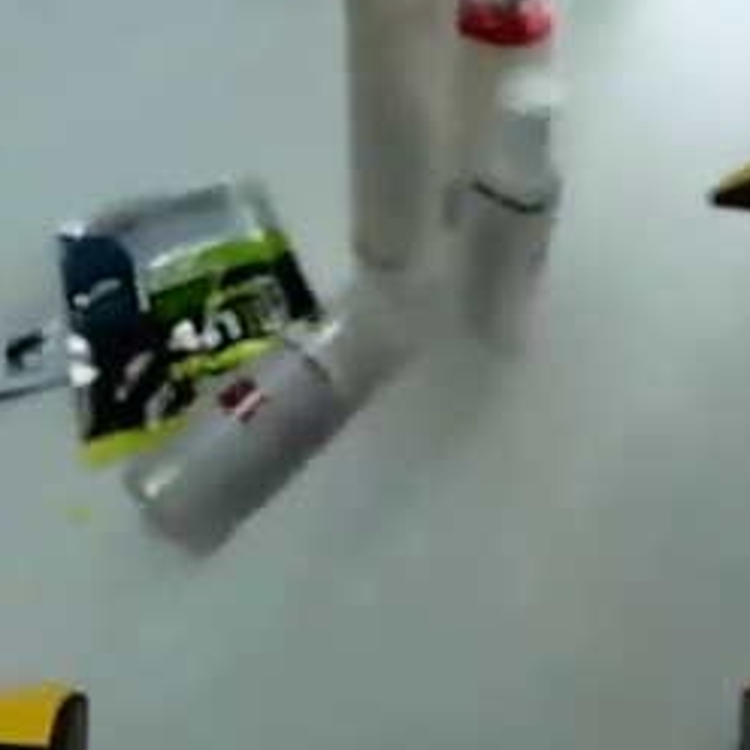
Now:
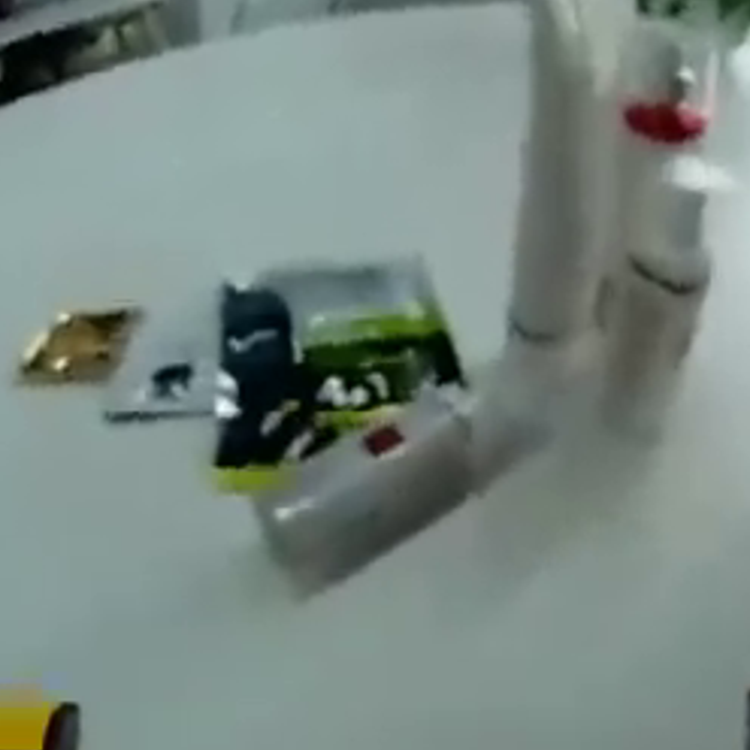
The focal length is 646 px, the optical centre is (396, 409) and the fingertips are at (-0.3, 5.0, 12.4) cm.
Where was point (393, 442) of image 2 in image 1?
[249, 395]
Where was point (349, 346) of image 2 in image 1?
[195, 284]
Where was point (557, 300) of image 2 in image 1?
[401, 231]
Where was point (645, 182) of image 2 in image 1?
[487, 95]
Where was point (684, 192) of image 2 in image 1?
[529, 113]
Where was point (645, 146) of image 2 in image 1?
[485, 53]
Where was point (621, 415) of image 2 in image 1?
[481, 326]
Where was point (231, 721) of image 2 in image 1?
[149, 698]
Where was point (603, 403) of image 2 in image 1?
[461, 314]
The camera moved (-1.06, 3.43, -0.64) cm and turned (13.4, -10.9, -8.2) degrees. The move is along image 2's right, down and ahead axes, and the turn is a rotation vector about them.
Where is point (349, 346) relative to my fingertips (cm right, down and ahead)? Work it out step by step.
Match in image 1: (195, 284)
Lens distortion: too large to triangulate
Depth ≈ 32.0 cm
Right of the camera = (x - centre x) × depth / focal length = (349 - 396) × 32.0 / 646 = -2.3 cm
Down from the camera = (y - centre y) × depth / focal length = (346 - 409) × 32.0 / 646 = -3.1 cm
From the fingertips = (right, down, depth) - fingertips = (-2.3, -3.1, 32.0) - (-0.3, 5.0, 12.4) = (-2.0, -8.1, 19.6) cm
Is that point where the fingertips would close? no
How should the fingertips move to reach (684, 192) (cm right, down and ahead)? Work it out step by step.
Match in image 1: (529, 113)
Lens distortion: large, but it has little effect on this depth
Corrected for the turn = (529, 113) rotated by (-13.4, 10.9, 8.2) degrees = (680, 298)
Parallax in y = 298 - 192 = 106 px
Pixels from centre = 298 - 409 = -111 px
Depth = (focal length × move down - pixels from centre × move ahead) / parallax = (646 × 3.43 - (-111) × (-0.64)) / 106 = (2215.78 - 71.04) / 106 = 2144.74 / 106 = 20.2 cm
Right of the camera ≈ 10.1 cm
Down from the camera ≈ -7.7 cm
From the fingertips = (right, down, depth) - fingertips = (10.1, -7.7, 20.2) - (-0.3, 5.0, 12.4) = (10.4, -12.7, 7.8) cm
Is that point where the fingertips would close? no
